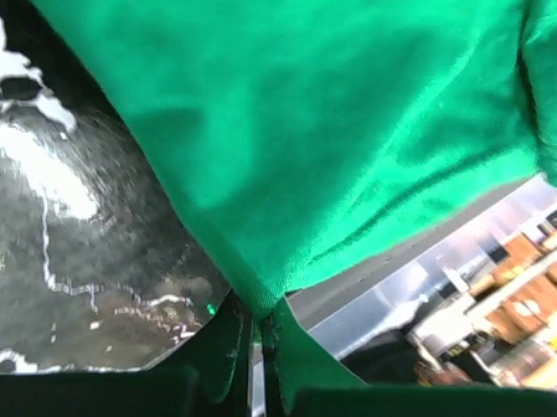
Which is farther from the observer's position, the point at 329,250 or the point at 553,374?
the point at 553,374

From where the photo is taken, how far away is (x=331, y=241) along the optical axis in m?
0.153

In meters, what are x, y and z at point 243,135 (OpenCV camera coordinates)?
(-0.008, -0.016, 0.108)

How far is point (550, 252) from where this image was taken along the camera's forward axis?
344.3 cm

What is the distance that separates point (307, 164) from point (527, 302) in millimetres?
3756

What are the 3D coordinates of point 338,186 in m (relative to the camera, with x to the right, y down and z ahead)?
(0.015, -0.006, 0.127)

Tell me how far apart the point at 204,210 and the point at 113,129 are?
0.026 metres

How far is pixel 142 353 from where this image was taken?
0.230 metres

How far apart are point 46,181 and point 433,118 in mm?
112

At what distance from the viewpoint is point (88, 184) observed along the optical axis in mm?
114

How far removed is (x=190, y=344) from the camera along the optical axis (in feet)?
0.300

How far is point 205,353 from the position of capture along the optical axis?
3.44 inches

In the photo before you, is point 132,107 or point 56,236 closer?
point 132,107

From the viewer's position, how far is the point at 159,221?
0.479 ft

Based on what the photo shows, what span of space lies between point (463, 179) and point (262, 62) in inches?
3.96

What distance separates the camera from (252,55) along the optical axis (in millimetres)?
98

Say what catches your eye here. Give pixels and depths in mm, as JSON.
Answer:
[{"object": "green cloth", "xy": [339, 78], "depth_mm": 116}]

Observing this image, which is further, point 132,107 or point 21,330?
point 21,330
